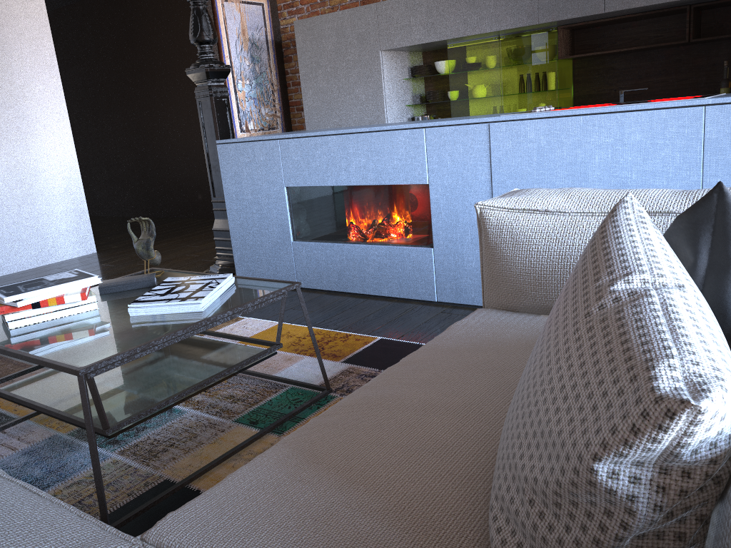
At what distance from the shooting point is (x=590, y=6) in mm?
4391

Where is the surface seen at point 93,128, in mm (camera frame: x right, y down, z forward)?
(-3216, -1764, 7476)

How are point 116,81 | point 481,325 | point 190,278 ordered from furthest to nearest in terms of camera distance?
point 116,81, point 190,278, point 481,325

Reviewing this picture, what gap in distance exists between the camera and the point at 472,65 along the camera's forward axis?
535 centimetres

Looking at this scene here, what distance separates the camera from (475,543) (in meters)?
0.76

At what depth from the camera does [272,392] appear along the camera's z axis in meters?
2.18

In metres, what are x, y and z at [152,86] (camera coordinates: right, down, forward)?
(-2.24, -2.02, 6.67)

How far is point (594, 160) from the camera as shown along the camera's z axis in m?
2.41

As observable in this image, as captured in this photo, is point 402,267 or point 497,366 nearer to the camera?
point 497,366

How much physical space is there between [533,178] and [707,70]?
3036 millimetres

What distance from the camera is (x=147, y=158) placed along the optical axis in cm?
702

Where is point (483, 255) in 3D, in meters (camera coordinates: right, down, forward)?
(0.32, -0.06, 1.70)

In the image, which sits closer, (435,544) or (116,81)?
(435,544)

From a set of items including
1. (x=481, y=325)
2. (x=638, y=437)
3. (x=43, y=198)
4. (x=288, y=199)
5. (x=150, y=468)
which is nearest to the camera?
(x=638, y=437)

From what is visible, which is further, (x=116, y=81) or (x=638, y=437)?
(x=116, y=81)

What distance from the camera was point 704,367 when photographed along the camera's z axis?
49 centimetres

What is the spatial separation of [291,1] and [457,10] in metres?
2.47

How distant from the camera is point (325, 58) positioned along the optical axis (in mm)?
5790

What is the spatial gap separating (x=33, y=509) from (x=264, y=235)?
2660 millimetres

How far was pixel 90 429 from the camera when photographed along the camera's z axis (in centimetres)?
143

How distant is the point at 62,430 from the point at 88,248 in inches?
140

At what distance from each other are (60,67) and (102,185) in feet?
4.82

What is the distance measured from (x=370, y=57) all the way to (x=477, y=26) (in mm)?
1030
